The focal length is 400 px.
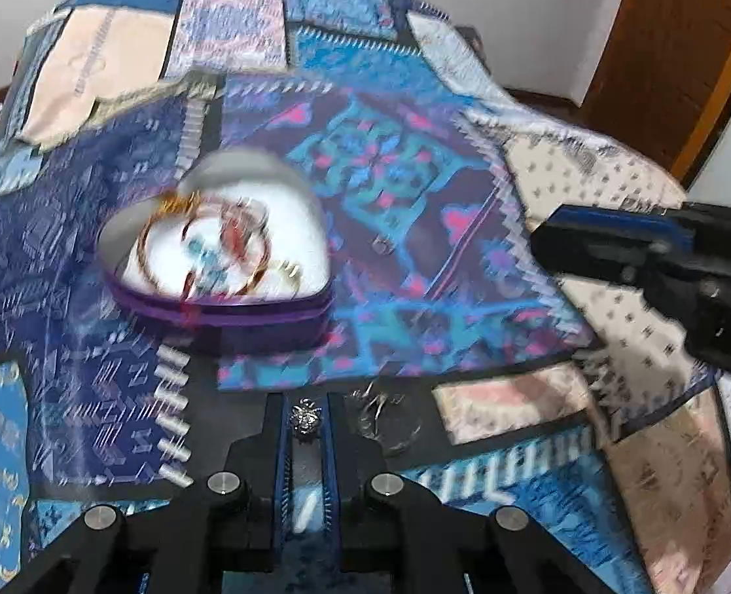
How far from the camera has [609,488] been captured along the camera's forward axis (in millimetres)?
143

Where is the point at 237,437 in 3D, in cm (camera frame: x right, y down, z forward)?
(-4.4, 5.0, 13.1)

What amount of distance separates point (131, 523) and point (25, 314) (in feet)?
0.537

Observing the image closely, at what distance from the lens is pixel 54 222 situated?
0.533 feet

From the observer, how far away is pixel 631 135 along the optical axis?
1.534 m

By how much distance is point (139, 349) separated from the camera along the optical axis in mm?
143

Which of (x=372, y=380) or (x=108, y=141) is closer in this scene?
(x=372, y=380)

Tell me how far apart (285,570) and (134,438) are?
7.4cm

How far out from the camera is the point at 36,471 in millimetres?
110

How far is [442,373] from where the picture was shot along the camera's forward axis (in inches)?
6.55

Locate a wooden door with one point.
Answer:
(691, 14)

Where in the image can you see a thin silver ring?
[387, 424]

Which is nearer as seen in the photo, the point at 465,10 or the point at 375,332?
the point at 375,332

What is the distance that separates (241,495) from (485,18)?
185.9 cm

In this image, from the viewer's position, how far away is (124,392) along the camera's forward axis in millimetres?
133

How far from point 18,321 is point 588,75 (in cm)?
239.4

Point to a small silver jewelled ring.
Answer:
(306,418)

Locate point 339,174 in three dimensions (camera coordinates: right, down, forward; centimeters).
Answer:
(-1.4, -7.0, 22.4)

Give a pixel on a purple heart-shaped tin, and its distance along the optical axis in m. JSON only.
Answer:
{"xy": [234, 315], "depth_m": 0.135}

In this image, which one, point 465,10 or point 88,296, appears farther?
point 465,10

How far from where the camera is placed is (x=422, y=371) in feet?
0.537
